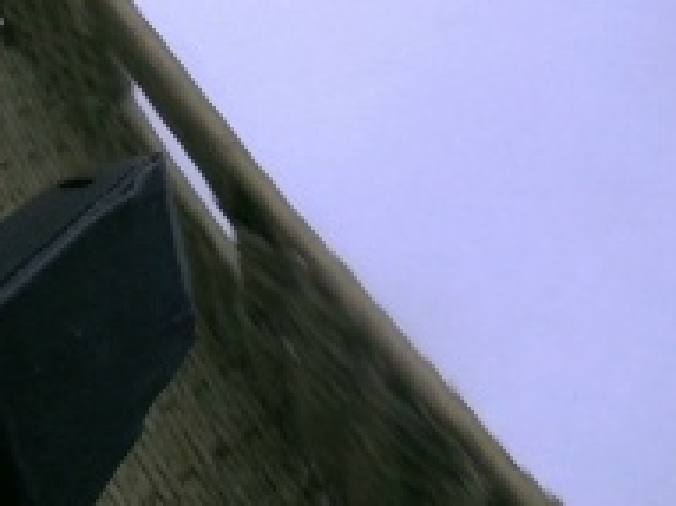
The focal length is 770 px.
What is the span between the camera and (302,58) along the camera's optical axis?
0.39 metres

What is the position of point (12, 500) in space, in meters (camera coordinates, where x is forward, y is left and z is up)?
(0.071, 0.027, -0.021)

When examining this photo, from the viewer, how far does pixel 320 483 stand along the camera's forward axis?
0.803ft

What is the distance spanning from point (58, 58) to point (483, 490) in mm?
239

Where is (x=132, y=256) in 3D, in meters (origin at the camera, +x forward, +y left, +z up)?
(0.087, 0.021, 0.000)

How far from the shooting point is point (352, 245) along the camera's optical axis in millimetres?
314

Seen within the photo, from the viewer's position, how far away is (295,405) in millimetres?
227

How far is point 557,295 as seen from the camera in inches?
12.10

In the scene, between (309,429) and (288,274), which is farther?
(309,429)

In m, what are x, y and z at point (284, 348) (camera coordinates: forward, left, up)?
(0.208, 0.013, -0.025)

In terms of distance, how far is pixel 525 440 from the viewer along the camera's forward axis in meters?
0.26

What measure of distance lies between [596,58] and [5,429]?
0.41 m

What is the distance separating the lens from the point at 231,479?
24.6 centimetres

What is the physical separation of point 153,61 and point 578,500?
0.616 ft

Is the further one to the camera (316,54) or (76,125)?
(316,54)

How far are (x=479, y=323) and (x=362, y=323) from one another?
0.15 meters

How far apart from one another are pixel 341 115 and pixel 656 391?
0.19 meters

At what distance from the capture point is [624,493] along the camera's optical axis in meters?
0.25

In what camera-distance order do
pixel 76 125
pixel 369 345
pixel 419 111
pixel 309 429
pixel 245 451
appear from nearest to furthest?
pixel 369 345 → pixel 309 429 → pixel 245 451 → pixel 76 125 → pixel 419 111

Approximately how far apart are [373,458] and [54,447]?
0.12m

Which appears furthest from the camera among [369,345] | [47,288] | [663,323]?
[663,323]

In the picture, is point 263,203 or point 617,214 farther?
point 617,214

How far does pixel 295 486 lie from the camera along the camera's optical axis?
24.6 centimetres
